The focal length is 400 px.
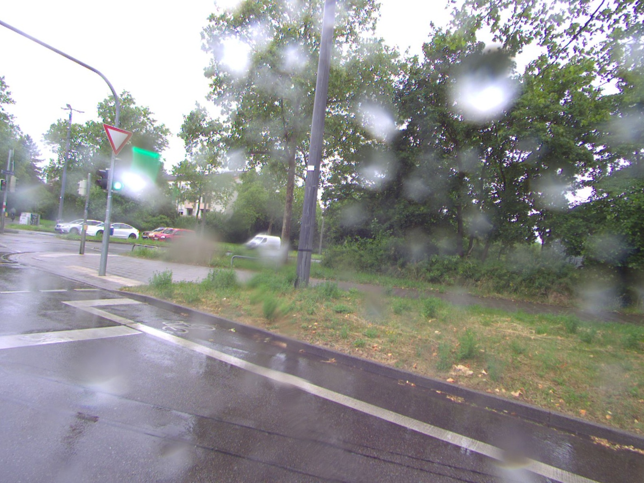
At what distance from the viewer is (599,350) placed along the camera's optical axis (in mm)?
6278

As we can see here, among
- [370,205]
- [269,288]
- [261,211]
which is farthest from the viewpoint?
[261,211]

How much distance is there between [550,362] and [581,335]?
1.91 m

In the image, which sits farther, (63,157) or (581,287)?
(63,157)

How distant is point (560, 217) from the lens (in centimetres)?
1433

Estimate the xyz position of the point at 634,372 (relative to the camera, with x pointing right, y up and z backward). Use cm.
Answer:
(436, -175, -550)

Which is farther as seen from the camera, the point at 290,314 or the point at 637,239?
the point at 637,239

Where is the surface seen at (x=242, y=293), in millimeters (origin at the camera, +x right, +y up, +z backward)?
(-1805, -1128, -8919)

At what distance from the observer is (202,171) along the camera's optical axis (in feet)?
168

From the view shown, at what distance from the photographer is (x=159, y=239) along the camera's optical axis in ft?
120

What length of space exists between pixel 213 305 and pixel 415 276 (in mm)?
10248

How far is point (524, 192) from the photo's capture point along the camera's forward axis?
19.0 meters

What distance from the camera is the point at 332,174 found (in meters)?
30.6

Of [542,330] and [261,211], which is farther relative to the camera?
[261,211]

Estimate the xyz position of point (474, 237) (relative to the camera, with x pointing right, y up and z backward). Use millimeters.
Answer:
(7487, 195, -19568)

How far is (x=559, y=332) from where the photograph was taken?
7.30 m

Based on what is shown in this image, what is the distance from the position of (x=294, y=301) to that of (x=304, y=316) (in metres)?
0.90

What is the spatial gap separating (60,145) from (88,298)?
123 feet

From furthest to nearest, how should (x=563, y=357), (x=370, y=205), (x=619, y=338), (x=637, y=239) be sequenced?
(x=370, y=205)
(x=637, y=239)
(x=619, y=338)
(x=563, y=357)

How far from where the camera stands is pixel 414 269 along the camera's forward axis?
642 inches

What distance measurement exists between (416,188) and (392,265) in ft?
11.6

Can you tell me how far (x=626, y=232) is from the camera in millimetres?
12410

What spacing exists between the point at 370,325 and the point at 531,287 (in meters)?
8.90
